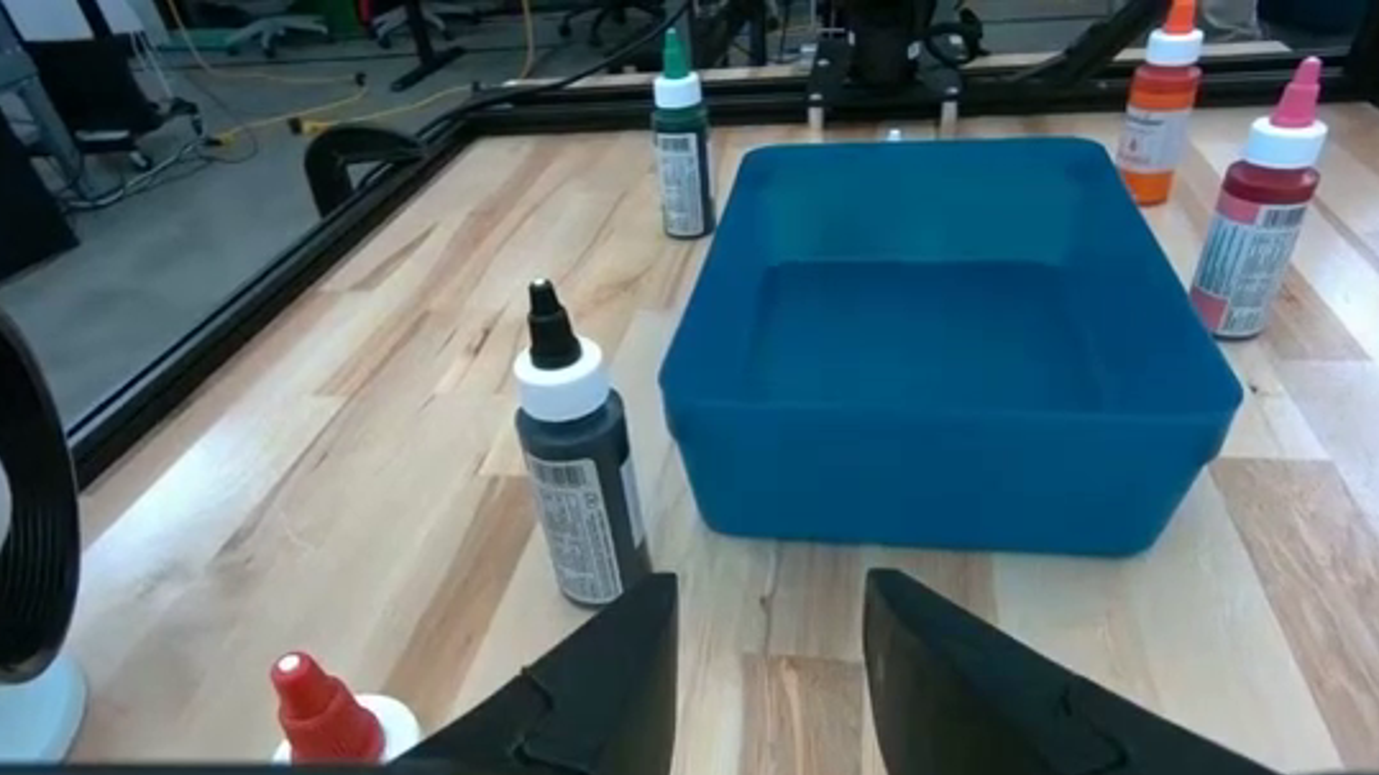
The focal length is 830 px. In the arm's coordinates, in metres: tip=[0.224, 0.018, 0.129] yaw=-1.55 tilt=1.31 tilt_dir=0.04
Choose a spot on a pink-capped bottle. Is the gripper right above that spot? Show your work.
Pink-capped bottle: pixel (1272, 180)
Going straight down, the gripper lands: below the picture
Gap right in the picture ≈ 0.231 m
Gap up in the picture ≈ 0.274 m
Picture right, in the arm's axes = (cos(yaw), sin(yaw)) = (cos(-1.55), sin(-1.55)) = (0.021, -1.000)
Picture up, in the arm's axes = (-sin(yaw), cos(yaw)) = (1.000, 0.021)
Move = gap right × picture right + gap up × picture up = 0.231 × (0.021, -1.000) + 0.274 × (1.000, 0.021) = (0.279, -0.225) m
Target = tip + move = (0.224, 0.018) + (0.279, -0.225) = (0.503, -0.207) m
Distance to move = √(0.279² + (-0.225)²) = 0.358 m
Lined up (within 0.02 m)? 0.358 ≥ 0.02, so no
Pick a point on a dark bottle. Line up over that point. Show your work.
Dark bottle: pixel (569, 420)
Going straight down, the gripper lands: below the picture
Gap right in the picture ≈ -0.053 m
Gap up in the picture ≈ 0.136 m
Picture right, in the arm's axes = (cos(yaw), sin(yaw)) = (cos(-1.55), sin(-1.55)) = (0.021, -1.000)
Picture up, in the arm's axes = (-sin(yaw), cos(yaw)) = (1.000, 0.021)
Move = gap right × picture right + gap up × picture up = -0.053 × (0.021, -1.000) + 0.136 × (1.000, 0.021) = (0.135, 0.056) m
Target = tip + move = (0.224, 0.018) + (0.135, 0.056) = (0.359, 0.074) m
Distance to move = √(0.135² + 0.056²) = 0.146 m
Lined up before moving (within 0.02 m)? 0.146 ≥ 0.02, so no
